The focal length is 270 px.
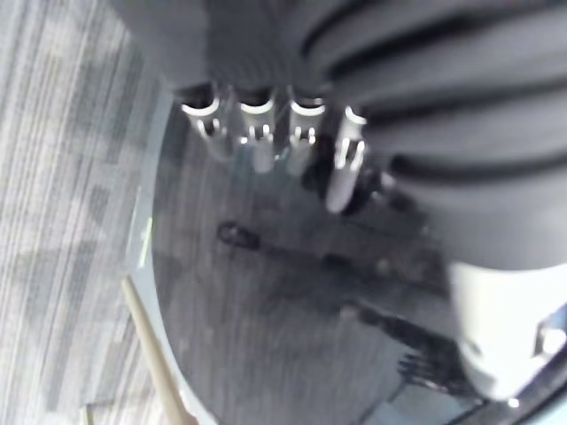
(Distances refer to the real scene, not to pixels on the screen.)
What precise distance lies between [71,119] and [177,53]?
0.578 m

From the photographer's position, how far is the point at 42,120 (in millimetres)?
470

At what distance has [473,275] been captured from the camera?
0.071 m

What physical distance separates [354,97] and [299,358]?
147 millimetres

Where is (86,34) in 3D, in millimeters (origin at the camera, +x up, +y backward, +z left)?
(325, -471, 362)

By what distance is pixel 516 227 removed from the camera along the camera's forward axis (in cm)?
5.7

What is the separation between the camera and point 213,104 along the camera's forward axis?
0.117 metres

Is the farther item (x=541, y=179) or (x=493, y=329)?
(x=493, y=329)

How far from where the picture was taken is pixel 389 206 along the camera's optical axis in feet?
0.454

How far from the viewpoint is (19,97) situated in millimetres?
439

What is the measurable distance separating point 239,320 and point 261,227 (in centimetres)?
6.8

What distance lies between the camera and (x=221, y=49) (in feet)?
0.244

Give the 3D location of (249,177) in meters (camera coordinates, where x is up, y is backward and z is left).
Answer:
(0.030, -0.194, 0.030)

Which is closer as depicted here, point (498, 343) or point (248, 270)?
point (498, 343)

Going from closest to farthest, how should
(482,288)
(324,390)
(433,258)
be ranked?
(482,288)
(433,258)
(324,390)

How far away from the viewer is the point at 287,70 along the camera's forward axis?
0.073m

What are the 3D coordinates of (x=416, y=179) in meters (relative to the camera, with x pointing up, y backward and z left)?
(0.009, -0.064, -0.030)

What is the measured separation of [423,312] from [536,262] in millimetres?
63

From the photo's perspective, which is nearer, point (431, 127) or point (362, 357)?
point (431, 127)

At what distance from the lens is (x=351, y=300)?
145 mm

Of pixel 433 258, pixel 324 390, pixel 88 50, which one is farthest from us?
pixel 88 50

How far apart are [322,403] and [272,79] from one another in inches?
6.28

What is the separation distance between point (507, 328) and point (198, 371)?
0.213 m
